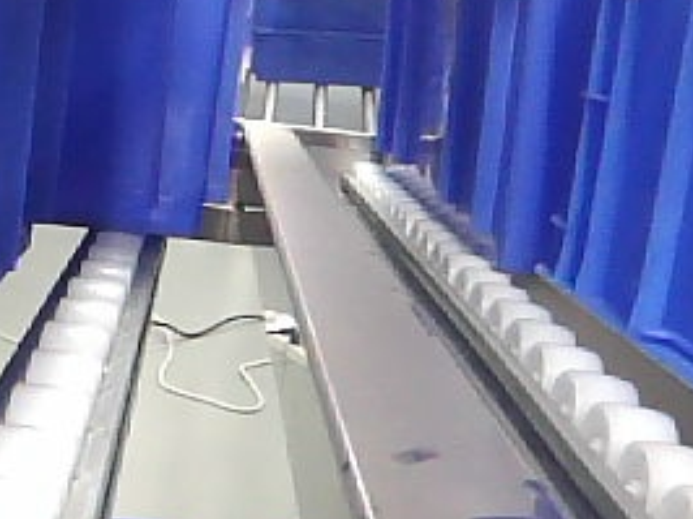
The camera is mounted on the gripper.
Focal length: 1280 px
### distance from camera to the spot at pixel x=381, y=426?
Around 41.0 centimetres

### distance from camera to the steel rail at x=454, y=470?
Around 37.3 centimetres

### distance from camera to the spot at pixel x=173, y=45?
Around 59.1 centimetres

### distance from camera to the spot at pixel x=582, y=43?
Around 57.7 centimetres

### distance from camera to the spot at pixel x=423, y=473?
Around 36.3 centimetres

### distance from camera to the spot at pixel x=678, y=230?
Around 41.3 centimetres

